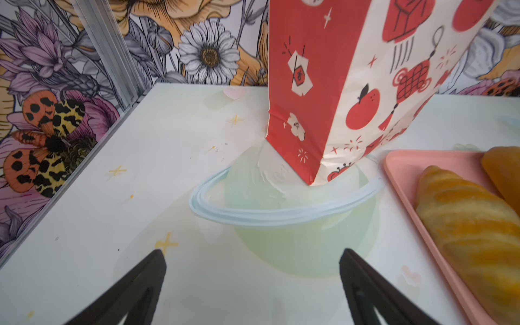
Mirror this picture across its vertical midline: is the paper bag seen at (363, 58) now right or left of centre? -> left
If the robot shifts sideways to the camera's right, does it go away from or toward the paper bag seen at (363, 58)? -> toward
